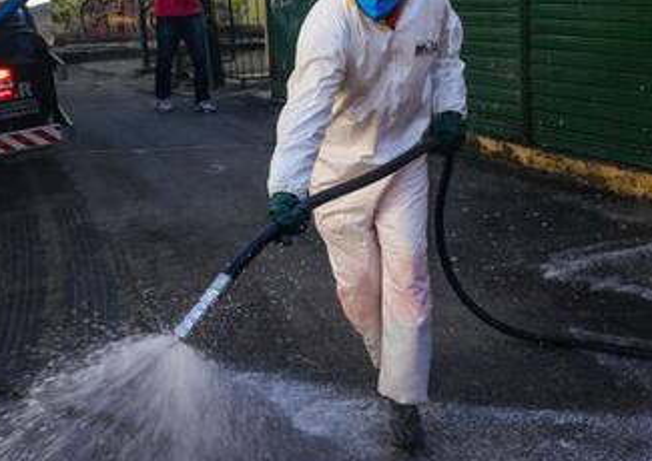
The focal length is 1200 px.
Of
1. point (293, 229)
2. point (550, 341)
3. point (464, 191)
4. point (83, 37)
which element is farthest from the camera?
point (83, 37)

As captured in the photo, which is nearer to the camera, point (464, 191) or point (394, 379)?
point (394, 379)

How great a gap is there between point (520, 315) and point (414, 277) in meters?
1.53

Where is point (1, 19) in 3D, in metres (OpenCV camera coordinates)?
(-2.36, -1.54, 8.55)

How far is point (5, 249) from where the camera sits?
7.24 m

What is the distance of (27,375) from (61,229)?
270cm

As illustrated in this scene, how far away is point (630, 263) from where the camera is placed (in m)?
6.31

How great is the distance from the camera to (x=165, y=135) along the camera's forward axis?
11120 millimetres

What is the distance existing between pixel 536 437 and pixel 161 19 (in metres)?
8.72

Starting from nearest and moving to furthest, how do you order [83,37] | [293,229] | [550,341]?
1. [293,229]
2. [550,341]
3. [83,37]

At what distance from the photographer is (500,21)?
8.81 m

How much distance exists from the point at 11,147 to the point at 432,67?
16.8 feet

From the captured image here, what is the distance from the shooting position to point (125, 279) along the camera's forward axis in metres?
6.43

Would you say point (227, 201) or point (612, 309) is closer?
point (612, 309)

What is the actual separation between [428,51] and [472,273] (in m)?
2.23

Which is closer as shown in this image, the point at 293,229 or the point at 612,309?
the point at 293,229

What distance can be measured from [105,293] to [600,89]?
11.7ft

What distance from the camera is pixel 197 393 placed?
463cm

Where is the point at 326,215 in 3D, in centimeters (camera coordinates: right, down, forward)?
(0, -5, 433)

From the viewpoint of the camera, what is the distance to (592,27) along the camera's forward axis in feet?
25.8

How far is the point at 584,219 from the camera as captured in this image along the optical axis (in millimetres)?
7239

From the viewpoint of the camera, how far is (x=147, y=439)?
431 centimetres

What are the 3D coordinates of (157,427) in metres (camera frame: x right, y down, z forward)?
(-0.62, 0.73, 4.41)
